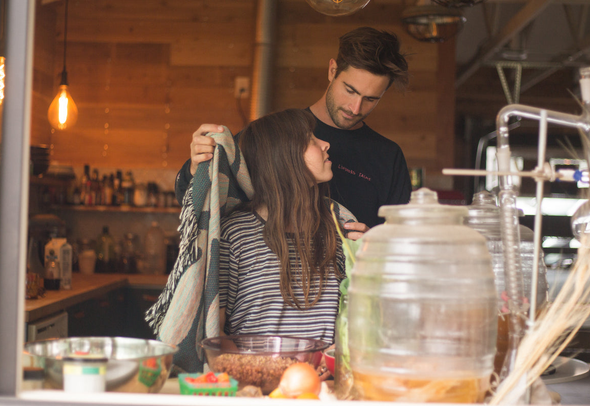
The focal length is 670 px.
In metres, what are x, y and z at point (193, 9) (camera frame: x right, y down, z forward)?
(-0.79, -1.50, 5.17)

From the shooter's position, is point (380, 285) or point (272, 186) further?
point (272, 186)

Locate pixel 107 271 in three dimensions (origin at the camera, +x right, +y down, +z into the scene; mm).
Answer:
(-1389, 511, 5020)

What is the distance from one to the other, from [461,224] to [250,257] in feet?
2.80

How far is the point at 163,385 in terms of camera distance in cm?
124

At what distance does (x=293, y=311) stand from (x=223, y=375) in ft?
2.18

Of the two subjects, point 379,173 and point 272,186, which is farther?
point 379,173

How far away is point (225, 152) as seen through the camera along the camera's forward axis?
176 centimetres

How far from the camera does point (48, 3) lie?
4.98 metres

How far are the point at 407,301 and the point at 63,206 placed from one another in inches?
175

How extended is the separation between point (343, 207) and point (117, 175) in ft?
11.0

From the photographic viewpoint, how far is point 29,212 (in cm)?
456

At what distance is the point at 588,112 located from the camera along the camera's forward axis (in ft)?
3.77

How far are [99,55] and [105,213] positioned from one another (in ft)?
4.03

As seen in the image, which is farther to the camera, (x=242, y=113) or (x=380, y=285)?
(x=242, y=113)

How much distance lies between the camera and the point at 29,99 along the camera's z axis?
1066 mm

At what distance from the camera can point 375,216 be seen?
103 inches

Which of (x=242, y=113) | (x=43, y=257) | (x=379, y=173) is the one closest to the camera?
(x=379, y=173)

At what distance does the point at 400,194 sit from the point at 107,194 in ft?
9.90

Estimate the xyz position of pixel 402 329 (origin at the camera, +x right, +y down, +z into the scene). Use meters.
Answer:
(0.17, 0.19, 1.04)

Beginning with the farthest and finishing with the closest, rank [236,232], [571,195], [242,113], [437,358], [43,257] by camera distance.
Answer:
[571,195]
[242,113]
[43,257]
[236,232]
[437,358]

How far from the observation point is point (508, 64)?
23.1ft

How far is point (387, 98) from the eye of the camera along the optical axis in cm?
497
